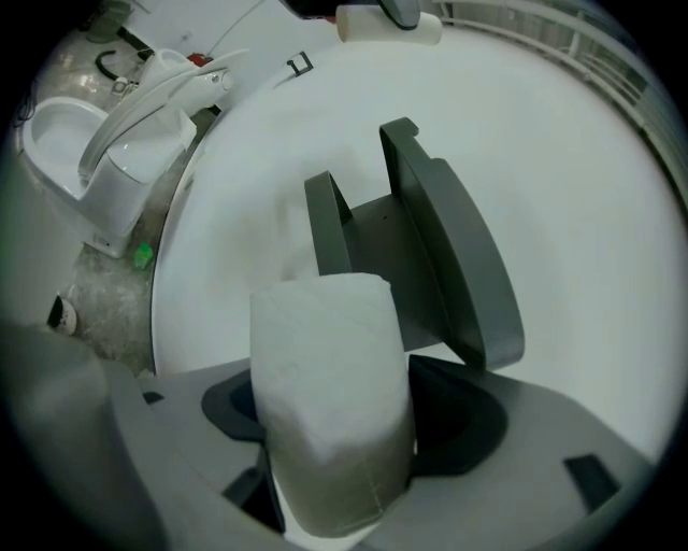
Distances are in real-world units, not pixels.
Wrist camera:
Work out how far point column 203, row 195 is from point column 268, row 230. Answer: Straight line: 27.4 cm.
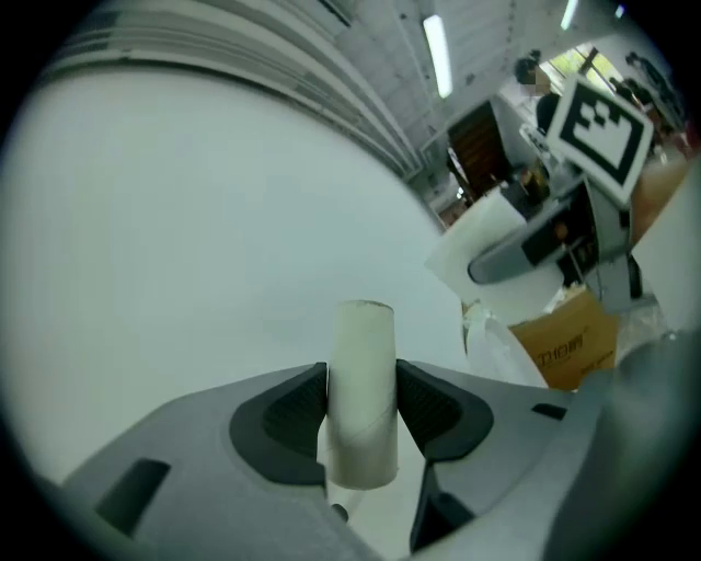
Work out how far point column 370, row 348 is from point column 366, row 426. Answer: Straight line: 5.1 cm.
